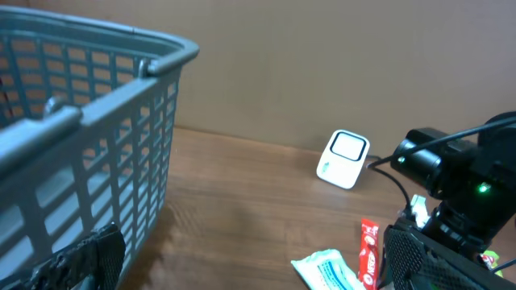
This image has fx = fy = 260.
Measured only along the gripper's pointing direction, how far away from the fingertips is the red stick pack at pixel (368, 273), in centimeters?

Approximately 20.0 cm

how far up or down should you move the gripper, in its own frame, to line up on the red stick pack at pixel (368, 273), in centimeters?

27.7 cm down

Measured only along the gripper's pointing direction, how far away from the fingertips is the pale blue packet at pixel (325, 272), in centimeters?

Approximately 18.2 cm

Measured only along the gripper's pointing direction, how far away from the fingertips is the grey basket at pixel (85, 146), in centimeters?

Approximately 6.5 cm

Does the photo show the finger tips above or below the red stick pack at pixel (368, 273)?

Above

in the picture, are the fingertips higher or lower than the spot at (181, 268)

Higher

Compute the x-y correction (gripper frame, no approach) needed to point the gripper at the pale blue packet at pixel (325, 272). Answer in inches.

3.7 in right, then 9.9 in down

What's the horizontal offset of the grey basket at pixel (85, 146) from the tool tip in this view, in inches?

4.0 in left

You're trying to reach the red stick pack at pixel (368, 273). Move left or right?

Right

